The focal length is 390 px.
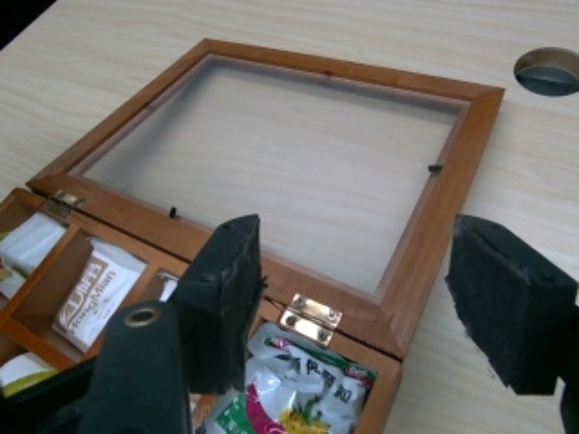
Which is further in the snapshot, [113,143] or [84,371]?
[113,143]

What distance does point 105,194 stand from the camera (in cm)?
24.8

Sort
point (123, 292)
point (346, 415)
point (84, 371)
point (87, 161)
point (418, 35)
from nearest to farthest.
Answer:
point (84, 371) < point (346, 415) < point (123, 292) < point (87, 161) < point (418, 35)

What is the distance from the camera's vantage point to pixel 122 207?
23.8 cm

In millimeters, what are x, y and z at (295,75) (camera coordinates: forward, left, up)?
(320, -6, 115)

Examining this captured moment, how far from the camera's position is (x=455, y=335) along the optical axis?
199mm

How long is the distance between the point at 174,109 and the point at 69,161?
10.1cm

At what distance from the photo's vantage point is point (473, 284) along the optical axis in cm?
8.1

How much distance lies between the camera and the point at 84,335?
214 millimetres

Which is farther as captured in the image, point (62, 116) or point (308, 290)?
point (62, 116)

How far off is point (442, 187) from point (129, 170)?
0.238m

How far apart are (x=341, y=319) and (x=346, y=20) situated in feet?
0.927

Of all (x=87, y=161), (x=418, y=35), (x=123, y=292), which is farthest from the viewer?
(x=418, y=35)

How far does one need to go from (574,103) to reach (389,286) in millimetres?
193

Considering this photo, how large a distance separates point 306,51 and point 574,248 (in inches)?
9.97

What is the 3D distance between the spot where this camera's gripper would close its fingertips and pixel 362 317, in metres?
0.069

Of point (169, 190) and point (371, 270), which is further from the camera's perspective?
point (169, 190)

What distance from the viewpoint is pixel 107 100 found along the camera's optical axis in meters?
0.374

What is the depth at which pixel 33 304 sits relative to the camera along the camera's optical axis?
222mm

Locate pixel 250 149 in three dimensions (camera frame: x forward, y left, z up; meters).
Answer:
(0.298, 0.028, 0.051)

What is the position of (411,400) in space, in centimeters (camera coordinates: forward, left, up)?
(19.0, -6.1, -9.1)

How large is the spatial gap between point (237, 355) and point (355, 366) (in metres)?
0.097

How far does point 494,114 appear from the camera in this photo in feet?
0.764

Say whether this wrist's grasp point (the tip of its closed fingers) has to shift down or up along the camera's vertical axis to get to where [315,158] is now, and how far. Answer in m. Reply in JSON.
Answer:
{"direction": "up", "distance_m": 0.048}

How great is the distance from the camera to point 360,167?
26.5 centimetres

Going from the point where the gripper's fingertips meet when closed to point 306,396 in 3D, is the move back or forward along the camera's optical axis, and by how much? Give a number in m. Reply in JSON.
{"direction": "forward", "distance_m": 0.051}

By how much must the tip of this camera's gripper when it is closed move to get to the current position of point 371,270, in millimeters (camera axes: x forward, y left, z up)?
(116, -30, -25)
